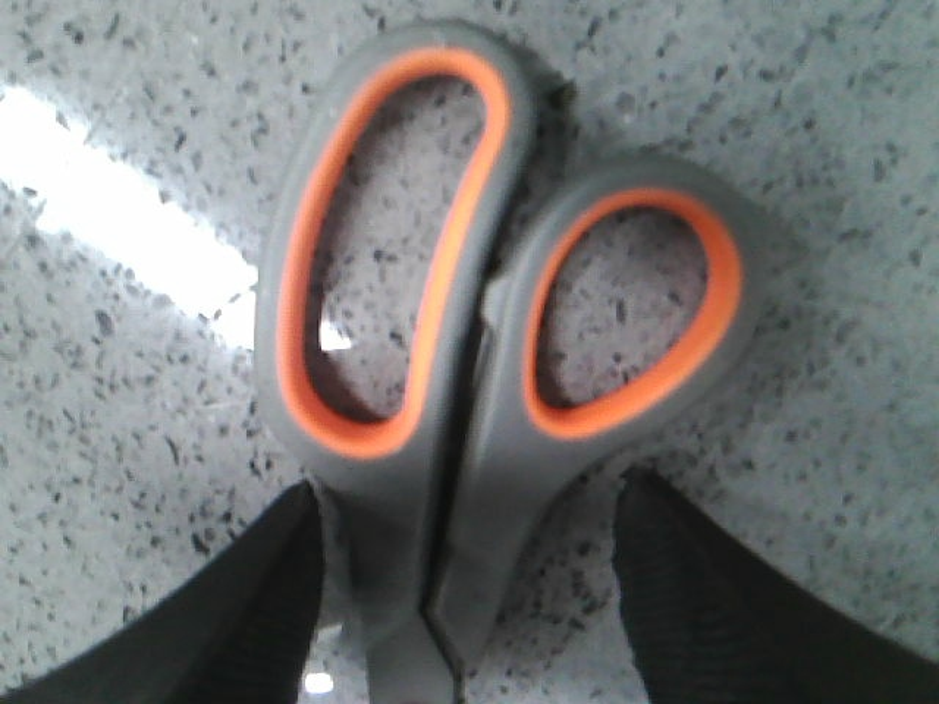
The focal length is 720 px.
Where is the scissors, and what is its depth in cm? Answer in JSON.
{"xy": [437, 517], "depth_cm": 12.2}
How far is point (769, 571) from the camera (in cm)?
8.3
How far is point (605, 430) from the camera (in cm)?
11.8
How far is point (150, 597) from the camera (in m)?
0.132
